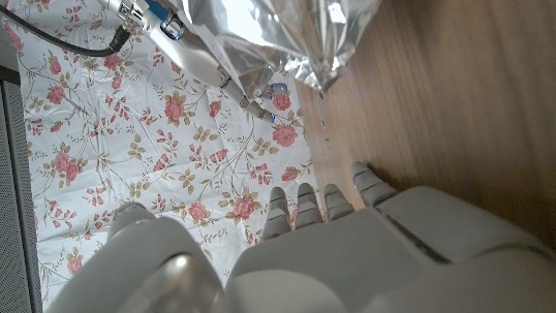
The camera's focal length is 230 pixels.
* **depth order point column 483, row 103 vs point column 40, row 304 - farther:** Point column 40, row 304
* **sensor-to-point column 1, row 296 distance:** 99.8 centimetres
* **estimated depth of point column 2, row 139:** 119.5 centimetres
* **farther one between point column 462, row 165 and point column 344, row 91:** Point column 344, row 91
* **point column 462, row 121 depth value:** 8.7 centimetres
